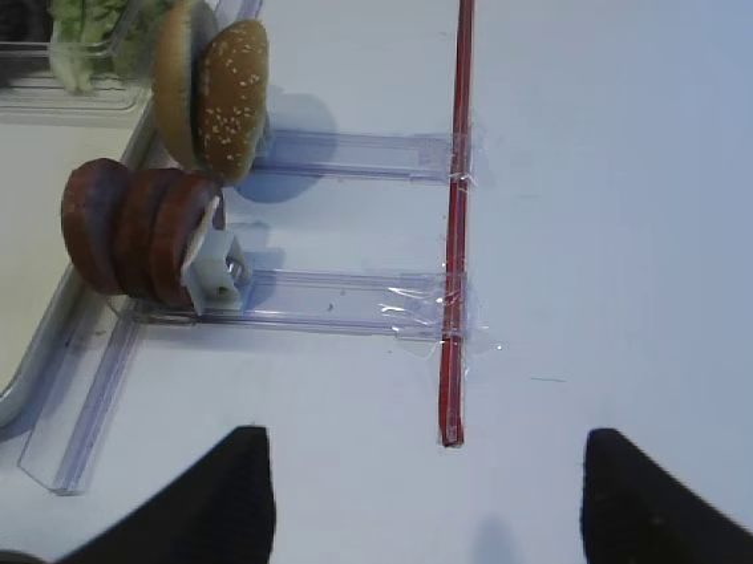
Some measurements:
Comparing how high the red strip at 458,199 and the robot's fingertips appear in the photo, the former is higher.
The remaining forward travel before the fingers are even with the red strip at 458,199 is 287 millimetres.
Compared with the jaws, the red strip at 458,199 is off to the right.
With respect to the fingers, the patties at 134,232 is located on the left.
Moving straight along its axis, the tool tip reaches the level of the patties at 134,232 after 186 millimetres.
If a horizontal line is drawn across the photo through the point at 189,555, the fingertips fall above it.
